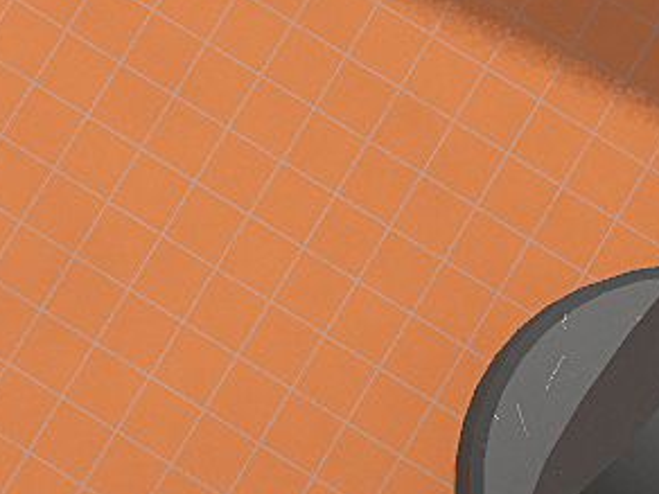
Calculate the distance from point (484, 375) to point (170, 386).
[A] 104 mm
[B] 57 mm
[A] 104 mm
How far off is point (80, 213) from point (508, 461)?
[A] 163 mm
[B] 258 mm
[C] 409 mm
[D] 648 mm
[A] 163 mm
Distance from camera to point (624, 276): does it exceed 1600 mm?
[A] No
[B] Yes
[A] No
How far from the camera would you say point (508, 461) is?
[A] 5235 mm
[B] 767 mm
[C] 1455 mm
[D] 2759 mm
[B] 767 mm
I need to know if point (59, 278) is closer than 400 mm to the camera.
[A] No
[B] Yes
[A] No
